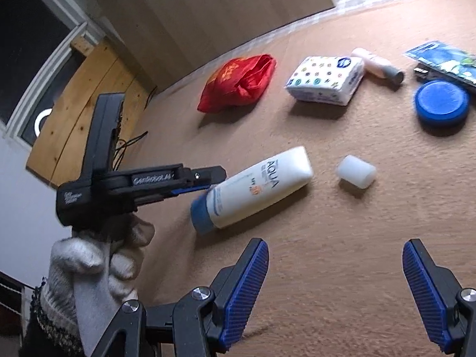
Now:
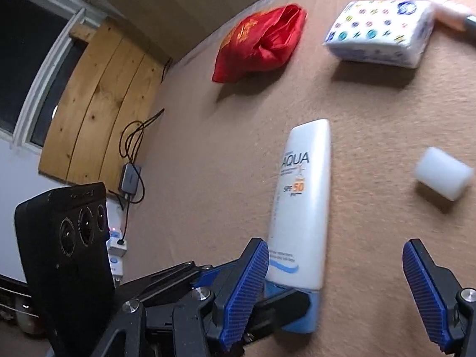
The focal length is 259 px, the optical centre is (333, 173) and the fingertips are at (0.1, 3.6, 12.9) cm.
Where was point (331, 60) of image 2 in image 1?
[290, 100]
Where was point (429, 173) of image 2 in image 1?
[347, 171]
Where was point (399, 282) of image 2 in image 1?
[325, 248]
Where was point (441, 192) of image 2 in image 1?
[354, 183]
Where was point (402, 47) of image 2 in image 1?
[336, 90]
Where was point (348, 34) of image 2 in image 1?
[302, 81]
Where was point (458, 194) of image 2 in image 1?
[366, 185]
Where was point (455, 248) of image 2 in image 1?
[365, 222]
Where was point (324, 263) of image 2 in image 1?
[273, 240]
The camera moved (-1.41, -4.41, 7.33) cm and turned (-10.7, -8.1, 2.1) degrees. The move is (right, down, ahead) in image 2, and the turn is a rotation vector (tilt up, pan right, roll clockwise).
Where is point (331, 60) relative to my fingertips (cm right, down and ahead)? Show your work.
Match in image 1: (290, 100)
Lens distortion: too large to triangulate
Depth by eye ≈ 22.7 cm
Right of the camera ≈ -0.2 cm
Down from the camera ≈ -10.6 cm
Offset = (right, down, depth) − fingertips = (-0.2, -10.6, 22.7) − (0.1, 3.6, 12.9) = (-0.3, -14.2, 9.8) cm
Between the fingers? no
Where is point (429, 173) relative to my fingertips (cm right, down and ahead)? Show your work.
Match in image 1: (347, 171)
Lens distortion: small
With the camera's turn undone = (347, 171) rotated by (10.7, 8.1, -2.1) degrees = (384, 120)
Parallax in y = 120 − 173 = -53 px
Pixels from centre = 120 − 173 = -53 px
Depth = (focal length × move down − pixels from centre × move ahead) / parallax = (259 × (-4.41) − (-53) × 7.33) / (-53) = (-1142.19 − (-388.49)) / (-53) = -753.7 / (-53) = 14.2 cm
Right of the camera ≈ 5.5 cm
Down from the camera ≈ 0.0 cm
Offset = (right, down, depth) − fingertips = (5.5, 0.0, 14.2) − (0.1, 3.6, 12.9) = (5.4, -3.6, 1.3) cm
Between the fingers? no
